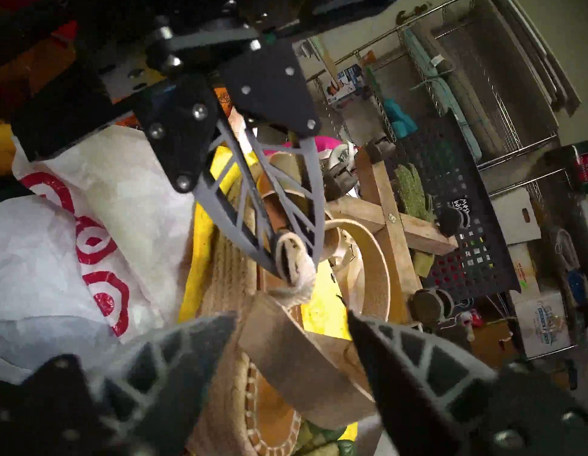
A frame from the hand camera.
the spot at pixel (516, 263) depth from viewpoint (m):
1.768
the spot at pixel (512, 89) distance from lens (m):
1.847
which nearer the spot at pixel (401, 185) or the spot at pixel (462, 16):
spot at pixel (401, 185)
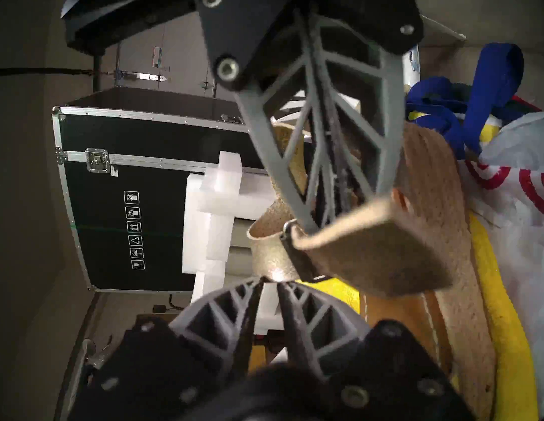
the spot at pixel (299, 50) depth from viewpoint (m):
0.061
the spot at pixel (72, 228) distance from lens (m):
1.087
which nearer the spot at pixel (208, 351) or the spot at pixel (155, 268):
spot at pixel (208, 351)
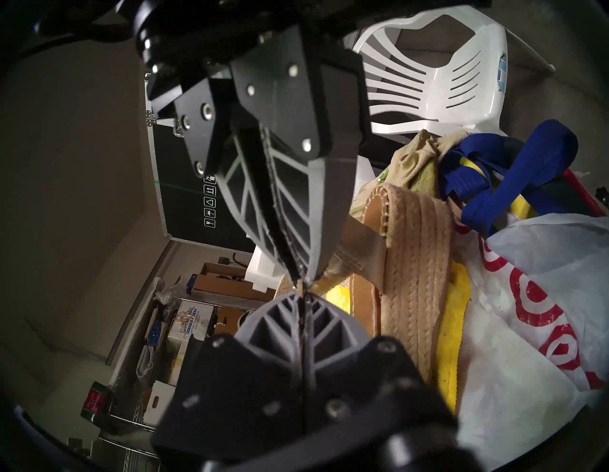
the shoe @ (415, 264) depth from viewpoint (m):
0.141
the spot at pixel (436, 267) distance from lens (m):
0.143
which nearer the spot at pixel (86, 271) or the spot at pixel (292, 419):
spot at pixel (292, 419)
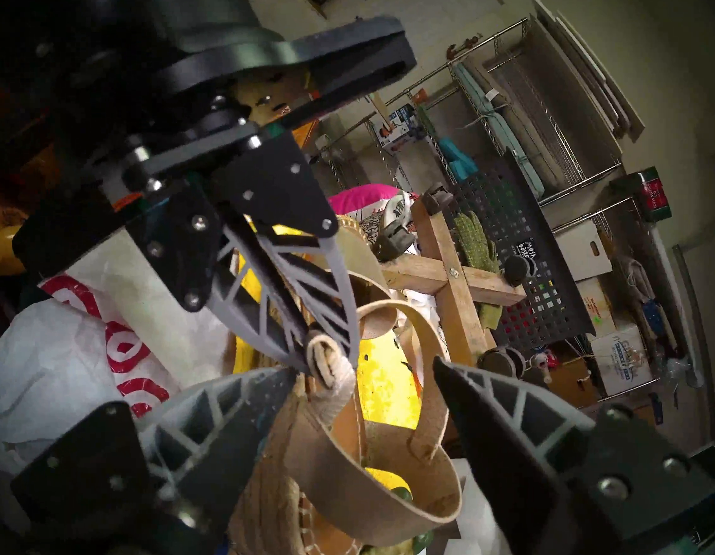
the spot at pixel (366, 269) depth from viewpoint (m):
0.214
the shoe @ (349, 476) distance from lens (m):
0.105
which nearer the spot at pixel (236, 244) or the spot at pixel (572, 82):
spot at pixel (236, 244)
